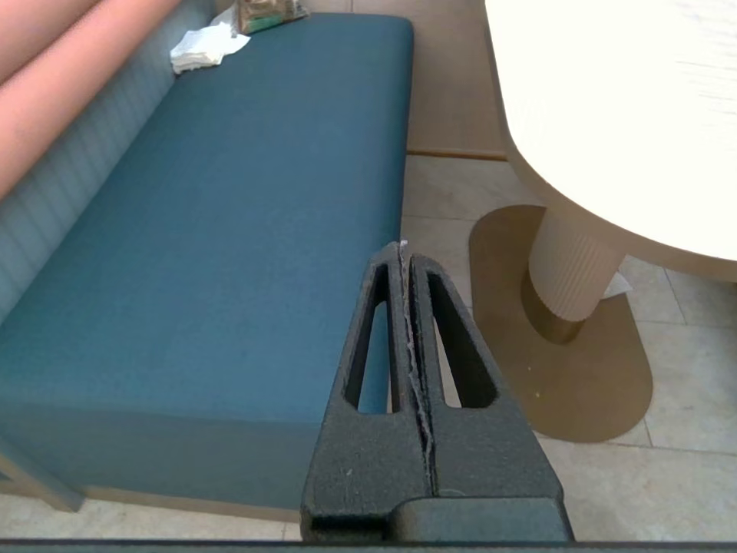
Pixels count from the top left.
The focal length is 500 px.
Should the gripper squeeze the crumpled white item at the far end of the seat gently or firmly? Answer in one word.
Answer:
Gently
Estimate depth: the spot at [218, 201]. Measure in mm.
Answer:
724 millimeters
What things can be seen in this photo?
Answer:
There is a cushioned seat, a table on a pedestal, a crumpled white item, a plastic package and a tiled floor.
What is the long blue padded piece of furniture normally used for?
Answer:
Sitting on
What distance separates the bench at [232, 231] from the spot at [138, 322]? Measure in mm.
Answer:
177 millimeters
